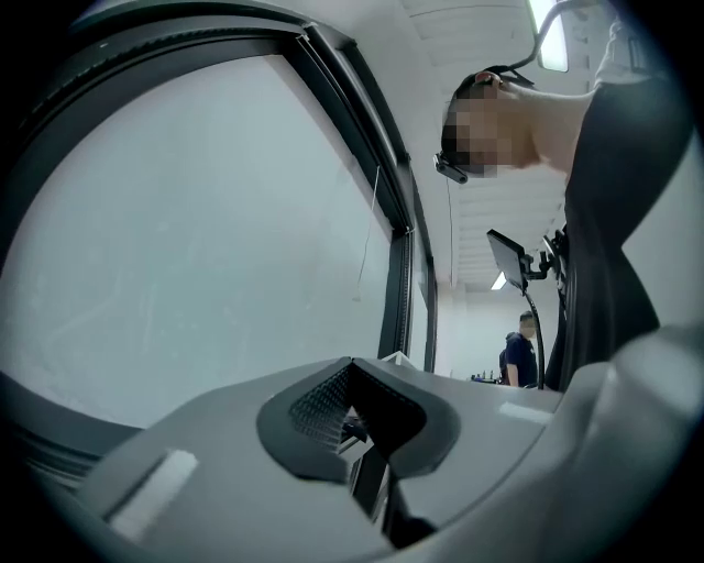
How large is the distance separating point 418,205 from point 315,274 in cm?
201.6

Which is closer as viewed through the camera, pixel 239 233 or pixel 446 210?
pixel 239 233

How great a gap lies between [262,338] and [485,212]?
8.875 ft

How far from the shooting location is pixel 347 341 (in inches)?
16.69

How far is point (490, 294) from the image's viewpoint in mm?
3320

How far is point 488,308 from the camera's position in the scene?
3.21 metres

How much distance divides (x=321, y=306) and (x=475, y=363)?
13.333ft

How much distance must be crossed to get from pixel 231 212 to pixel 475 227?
2.84 metres

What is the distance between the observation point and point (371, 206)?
1.977 feet

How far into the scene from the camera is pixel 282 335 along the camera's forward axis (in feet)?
0.84

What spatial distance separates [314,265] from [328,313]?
0.11 m

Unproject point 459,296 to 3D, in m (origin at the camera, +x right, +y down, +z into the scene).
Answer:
(2.501, 0.362, 3.510)

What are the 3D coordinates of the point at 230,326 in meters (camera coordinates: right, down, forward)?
(-0.161, 0.059, 0.186)

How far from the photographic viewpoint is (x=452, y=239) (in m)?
2.34

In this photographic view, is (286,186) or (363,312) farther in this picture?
(363,312)

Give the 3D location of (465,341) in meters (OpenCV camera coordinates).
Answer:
(2.453, 1.316, 3.087)

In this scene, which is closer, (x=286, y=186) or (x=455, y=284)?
(x=286, y=186)

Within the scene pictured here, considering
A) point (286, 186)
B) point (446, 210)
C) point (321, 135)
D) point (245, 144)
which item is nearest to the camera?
point (245, 144)

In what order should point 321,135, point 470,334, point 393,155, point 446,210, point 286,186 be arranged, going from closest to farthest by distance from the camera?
point 286,186 < point 321,135 < point 393,155 < point 446,210 < point 470,334

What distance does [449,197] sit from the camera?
67.38 inches

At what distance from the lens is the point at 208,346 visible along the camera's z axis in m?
0.16

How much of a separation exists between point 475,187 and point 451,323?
2816mm

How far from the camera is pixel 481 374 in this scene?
2.75 metres
